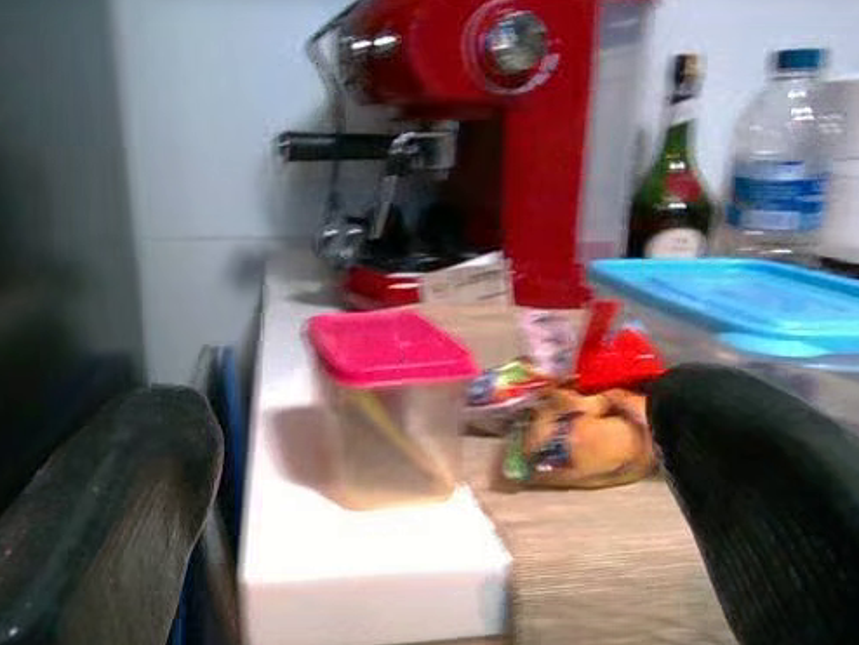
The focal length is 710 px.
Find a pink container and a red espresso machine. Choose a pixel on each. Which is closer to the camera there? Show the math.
Pink container: pixel (395, 374), depth ≈ 26.7 cm
Red espresso machine: pixel (506, 79), depth ≈ 53.8 cm
Compare the depths: 26.7 < 53.8
Answer: pink container
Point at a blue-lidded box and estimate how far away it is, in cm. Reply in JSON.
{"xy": [844, 341], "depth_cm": 27.8}
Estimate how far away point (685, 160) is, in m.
0.698
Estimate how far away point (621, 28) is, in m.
0.555
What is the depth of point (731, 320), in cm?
29.3
